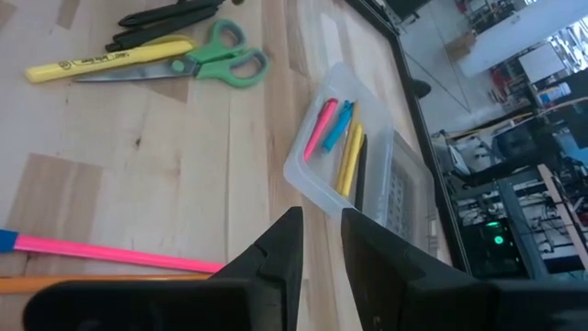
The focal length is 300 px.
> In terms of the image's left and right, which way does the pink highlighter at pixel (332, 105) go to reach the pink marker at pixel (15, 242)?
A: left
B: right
A: left
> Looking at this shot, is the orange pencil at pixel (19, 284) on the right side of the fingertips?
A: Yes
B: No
B: No
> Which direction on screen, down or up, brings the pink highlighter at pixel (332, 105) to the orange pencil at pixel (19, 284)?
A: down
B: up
A: down
